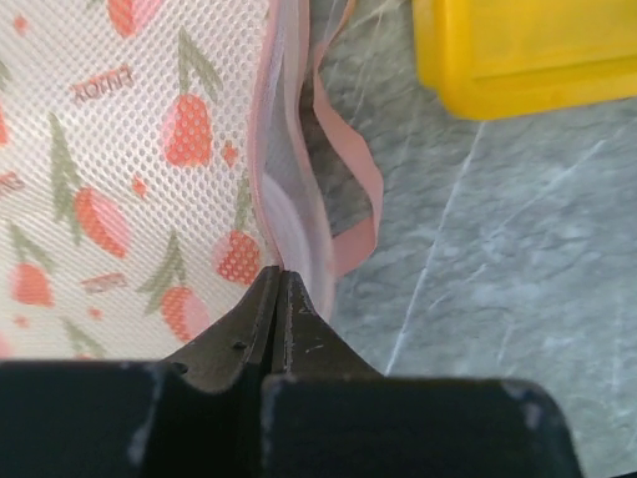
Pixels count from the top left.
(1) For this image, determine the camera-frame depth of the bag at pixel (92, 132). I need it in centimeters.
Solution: That's 19.5 cm.
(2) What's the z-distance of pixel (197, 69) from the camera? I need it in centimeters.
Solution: About 18.8 cm.
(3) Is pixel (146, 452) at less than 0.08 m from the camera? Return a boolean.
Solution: true
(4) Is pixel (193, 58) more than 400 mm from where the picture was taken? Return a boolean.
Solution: false
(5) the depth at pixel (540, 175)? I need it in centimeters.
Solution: Somewhere near 30.0 cm.
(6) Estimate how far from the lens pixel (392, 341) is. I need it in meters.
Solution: Roughly 0.306 m from the viewpoint.
